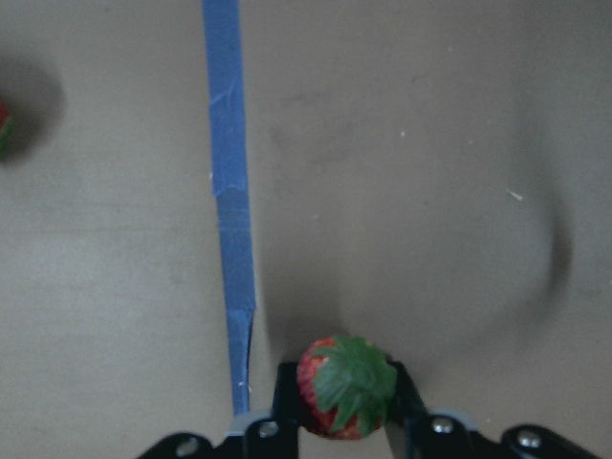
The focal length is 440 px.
How far is the surface at (351, 349) from where the picture was taken?
a: 321 millimeters
b: 211 millimeters
c: 139 millimeters
c
Distance of the surface at (343, 349) from the lens?
a: 79 millimeters
b: 139 millimeters
b
how far apart the surface at (343, 349) and the surface at (403, 203)
a: 76 millimeters
b: 49 millimeters
b
Tell me the distance between the camera and the surface at (60, 280).
a: 239 millimeters
b: 139 millimeters
c: 411 millimeters
b
What's the range from the camera to the surface at (403, 203)?
a: 139 millimeters
b: 287 millimeters
c: 200 millimeters
d: 412 millimeters
a
